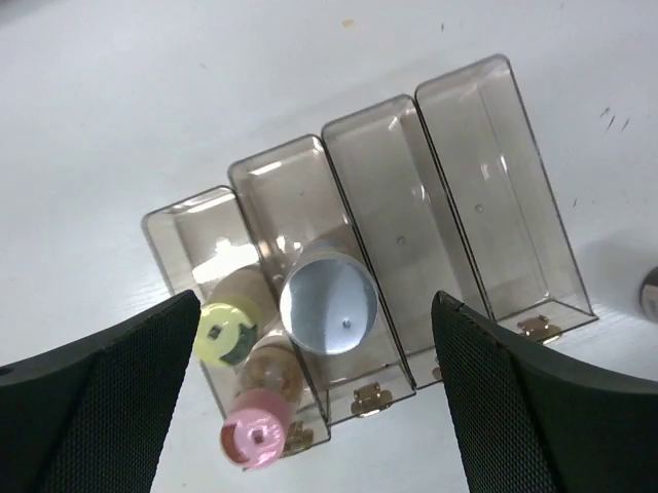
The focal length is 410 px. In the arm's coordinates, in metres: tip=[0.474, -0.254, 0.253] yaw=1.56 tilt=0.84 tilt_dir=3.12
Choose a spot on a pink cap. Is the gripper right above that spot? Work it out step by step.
Pink cap: at (254, 430)
Spot straight below the gripper: (317, 272)
Error right in the image ≈ -0.045 m
Error up in the image ≈ -0.117 m
Image right, in the arm's axes = (cos(yaw), sin(yaw)) = (cos(1.56), sin(1.56)) = (0.011, 1.000)
Image up, in the arm's axes = (-sin(yaw), cos(yaw)) = (-1.000, 0.011)
Move = error right × image right + error up × image up = -0.045 × (0.011, 1.000) + (-0.117) × (-1.000, 0.011) = (0.117, -0.046) m
New position = tip + move = (0.474, -0.254) + (0.117, -0.046) = (0.591, -0.300) m
Length of the move = √(0.117² + (-0.046)²) = 0.126 m
Lined up (within 0.02 m)? 0.126 ≥ 0.02, so no
